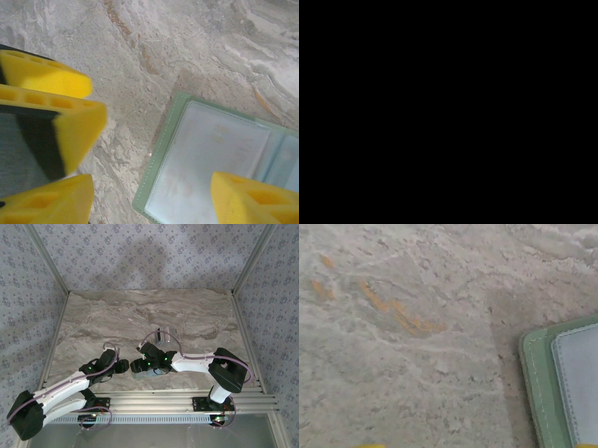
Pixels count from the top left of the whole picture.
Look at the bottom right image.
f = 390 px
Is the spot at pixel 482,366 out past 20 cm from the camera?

no

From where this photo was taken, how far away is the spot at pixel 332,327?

12.7 cm

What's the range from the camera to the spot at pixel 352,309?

12.9 cm

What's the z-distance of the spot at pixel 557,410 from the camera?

14.8 cm

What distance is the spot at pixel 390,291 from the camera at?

13.4 cm

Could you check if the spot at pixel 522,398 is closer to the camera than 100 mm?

no

